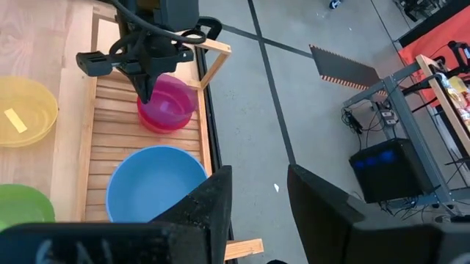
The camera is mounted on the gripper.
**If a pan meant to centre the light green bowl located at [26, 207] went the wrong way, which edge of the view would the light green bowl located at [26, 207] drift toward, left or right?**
left

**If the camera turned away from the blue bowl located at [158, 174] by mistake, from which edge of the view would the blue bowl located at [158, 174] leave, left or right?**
left

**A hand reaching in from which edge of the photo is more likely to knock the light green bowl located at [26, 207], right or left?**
left

